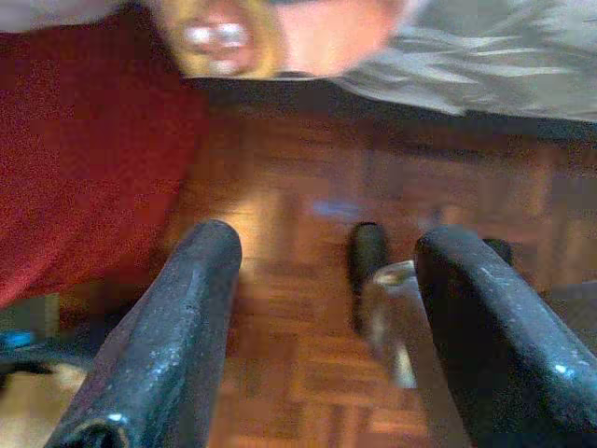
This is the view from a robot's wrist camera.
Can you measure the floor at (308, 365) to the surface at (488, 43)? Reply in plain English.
Straight-line distance, the floor at (308, 365) to the surface at (488, 43): 0.566 meters.
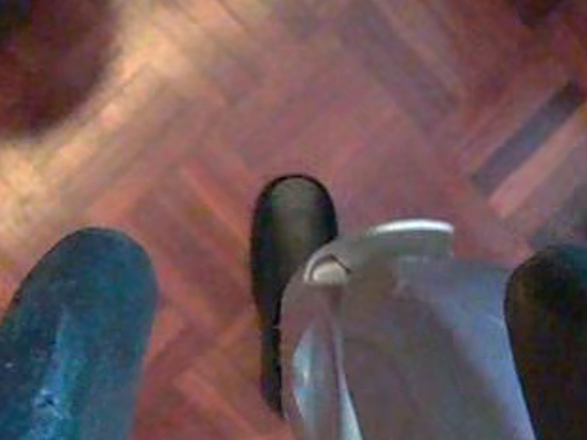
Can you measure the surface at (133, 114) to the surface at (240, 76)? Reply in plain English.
Straight-line distance, the surface at (133, 114) to the surface at (240, 76): 0.094 meters.
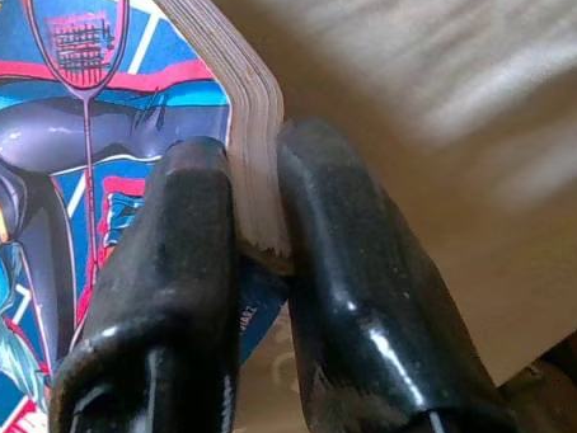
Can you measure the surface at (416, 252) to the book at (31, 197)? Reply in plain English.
Straight-line distance, the surface at (416, 252) to the book at (31, 197): 0.144 meters.
